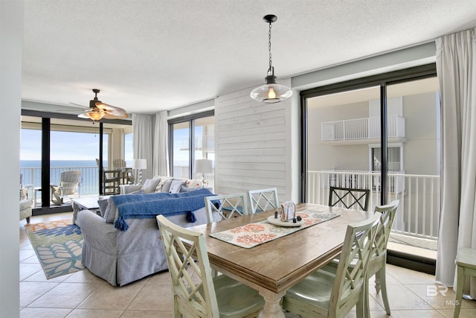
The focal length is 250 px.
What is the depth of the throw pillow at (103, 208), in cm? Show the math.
Opposite edges: (103, 198), (101, 216)
True span ≈ 20.8 cm
Apparent span = sqrt((103 - 101)^2 + (216 - 198)^2) = 18 px
Depth = focal length * true span / apparent span = 250 * 20.8 / 18 = 288.9 cm
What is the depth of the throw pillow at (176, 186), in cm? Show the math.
Opposite edges: (180, 179), (171, 193)
True span ≈ 30.3 cm
Apparent span = sqrt((180 - 171)^2 + (193 - 179)^2) = 17 px
Depth = focal length * true span / apparent span = 250 * 30.3 / 17 = 445.6 cm
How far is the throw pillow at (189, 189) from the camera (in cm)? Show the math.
Opposite edges: (180, 189), (198, 188)
True span ≈ 32.5 cm
Apparent span = sqrt((198 - 180)^2 + (189 - 188)^2) = 18 px
Depth = focal length * true span / apparent span = 250 * 32.5 / 18 = 451.4 cm
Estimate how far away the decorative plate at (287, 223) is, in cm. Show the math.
Opposite edges: (266, 220), (302, 224)
True span ≈ 29.0 cm
Apparent span = sqrt((302 - 266)^2 + (224 - 220)^2) = 36 px
Depth = focal length * true span / apparent span = 250 * 29.0 / 36 = 201.4 cm
